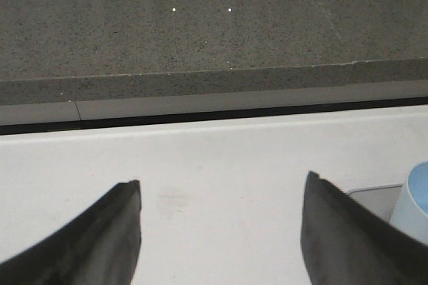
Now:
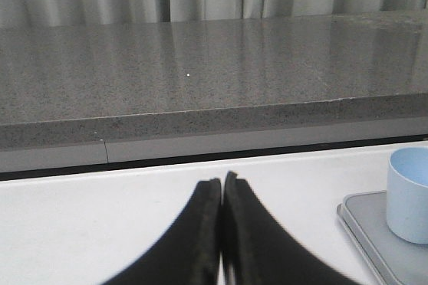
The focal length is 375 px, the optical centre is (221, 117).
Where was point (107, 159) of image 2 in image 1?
[80, 117]
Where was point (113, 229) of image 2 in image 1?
hidden
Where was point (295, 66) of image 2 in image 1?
[305, 2]
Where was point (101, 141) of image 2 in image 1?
[70, 102]
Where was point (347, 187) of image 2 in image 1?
[346, 166]
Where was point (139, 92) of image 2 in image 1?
[114, 36]
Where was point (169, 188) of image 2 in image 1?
[150, 158]
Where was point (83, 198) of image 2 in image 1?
[52, 168]
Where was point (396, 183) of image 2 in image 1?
[410, 215]
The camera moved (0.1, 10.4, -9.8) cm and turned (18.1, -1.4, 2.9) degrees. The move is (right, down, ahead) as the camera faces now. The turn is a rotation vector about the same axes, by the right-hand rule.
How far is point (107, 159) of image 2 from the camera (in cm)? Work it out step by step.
Match in image 1: (80, 117)
Lens distortion: small
Corrected for the turn = (80, 117) rotated by (-18.1, 1.4, -2.9) degrees = (86, 246)
Shift in y = 246 − 159 = 87 px
Pixels from centre = 246 − 117 = 129 px
Depth = (focal length × move down − pixels from centre × move ahead) ÷ shift = (375 × 10.4 − 129 × (-9.8)) ÷ 87 = (3900 − (-1264.2)) ÷ 87 = 5164.2 ÷ 87 = 59.4 cm
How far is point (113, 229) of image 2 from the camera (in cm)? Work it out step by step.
Match in image 1: hidden, so can't triangulate
Depth by eye ≈ 47.4 cm
